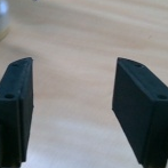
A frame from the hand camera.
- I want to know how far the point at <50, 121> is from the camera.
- About 190 mm.
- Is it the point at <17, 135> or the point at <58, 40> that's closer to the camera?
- The point at <17, 135>.
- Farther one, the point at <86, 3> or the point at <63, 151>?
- The point at <86, 3>.
